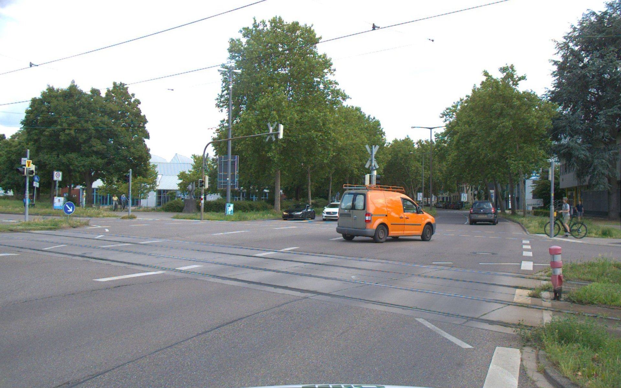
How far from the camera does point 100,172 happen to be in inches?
2291

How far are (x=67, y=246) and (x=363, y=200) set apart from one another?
30.8ft

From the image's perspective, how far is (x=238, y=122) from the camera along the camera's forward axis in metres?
50.1

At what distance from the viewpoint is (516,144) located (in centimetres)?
4477

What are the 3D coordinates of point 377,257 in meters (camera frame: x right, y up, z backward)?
(1.68, -1.72, -14.21)

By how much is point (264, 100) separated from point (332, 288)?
1455 inches

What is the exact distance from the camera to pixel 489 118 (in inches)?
1760

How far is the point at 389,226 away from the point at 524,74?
3122 centimetres

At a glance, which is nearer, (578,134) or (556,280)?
(556,280)

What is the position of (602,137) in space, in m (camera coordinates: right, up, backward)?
(25.27, 4.45, -46.01)

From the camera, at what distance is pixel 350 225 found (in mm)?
18017

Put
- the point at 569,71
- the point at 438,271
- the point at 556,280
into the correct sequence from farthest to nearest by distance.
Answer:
the point at 569,71
the point at 438,271
the point at 556,280

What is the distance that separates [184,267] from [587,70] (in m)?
42.0

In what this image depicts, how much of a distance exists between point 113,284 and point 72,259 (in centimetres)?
427

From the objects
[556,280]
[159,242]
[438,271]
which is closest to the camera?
[556,280]

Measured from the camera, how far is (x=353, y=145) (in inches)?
2460

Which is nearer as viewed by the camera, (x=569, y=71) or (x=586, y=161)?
(x=586, y=161)

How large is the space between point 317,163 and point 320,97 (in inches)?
597

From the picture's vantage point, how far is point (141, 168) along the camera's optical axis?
56.8m

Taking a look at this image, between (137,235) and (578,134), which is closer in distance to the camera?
(137,235)

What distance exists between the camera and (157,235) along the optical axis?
20523mm

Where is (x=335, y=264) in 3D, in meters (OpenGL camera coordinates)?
(0.47, -1.69, -12.51)

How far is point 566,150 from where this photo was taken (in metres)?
44.6
